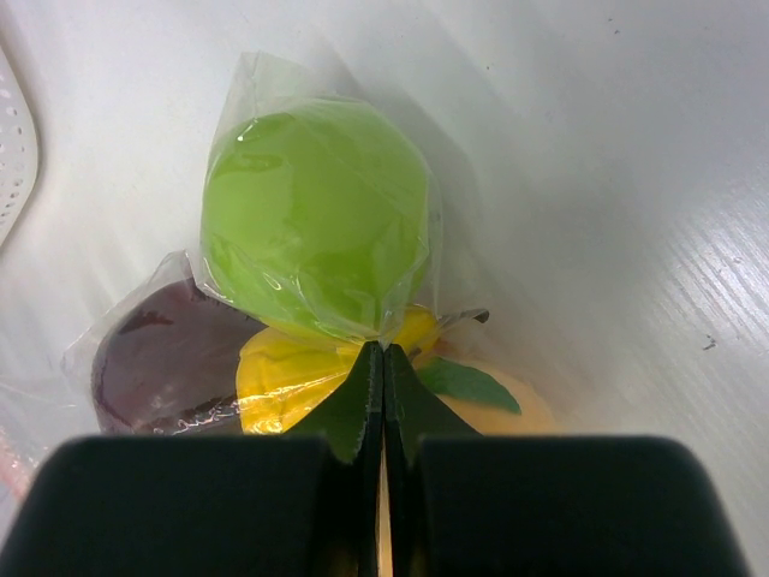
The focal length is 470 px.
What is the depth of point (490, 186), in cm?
17.6
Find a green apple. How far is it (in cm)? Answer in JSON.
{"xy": [316, 243], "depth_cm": 13.1}
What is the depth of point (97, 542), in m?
0.030
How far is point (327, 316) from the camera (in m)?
0.131
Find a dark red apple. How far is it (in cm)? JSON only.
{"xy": [166, 363], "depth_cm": 20.2}
